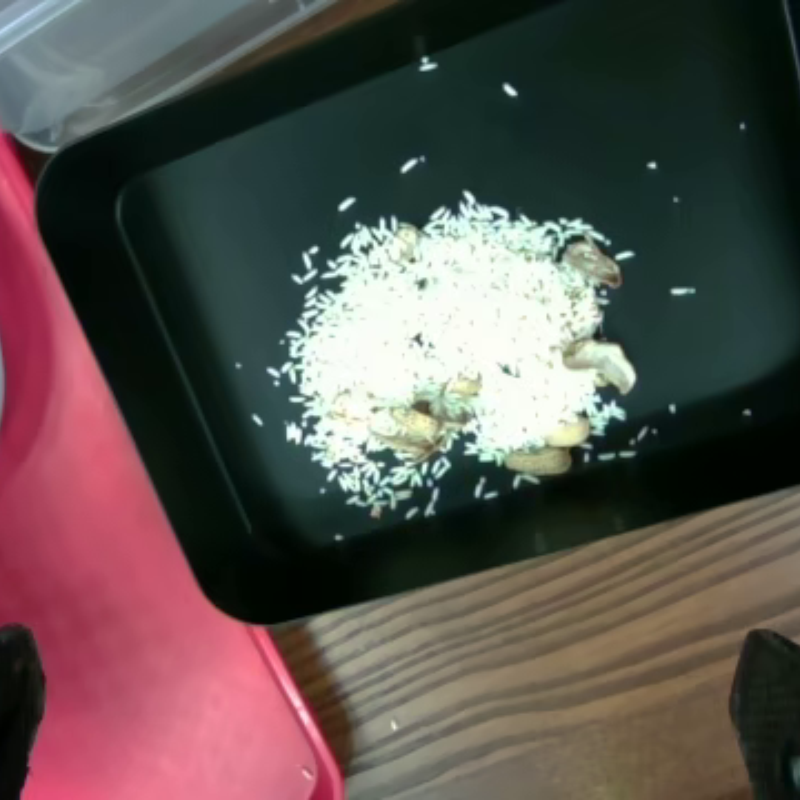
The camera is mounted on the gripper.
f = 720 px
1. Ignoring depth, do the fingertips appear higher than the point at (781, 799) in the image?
yes
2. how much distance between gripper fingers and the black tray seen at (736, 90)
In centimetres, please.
around 23.7 cm
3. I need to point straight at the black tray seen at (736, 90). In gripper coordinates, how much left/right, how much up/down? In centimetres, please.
11.8 cm to the right, then 6.5 cm up
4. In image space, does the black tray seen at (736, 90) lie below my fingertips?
no
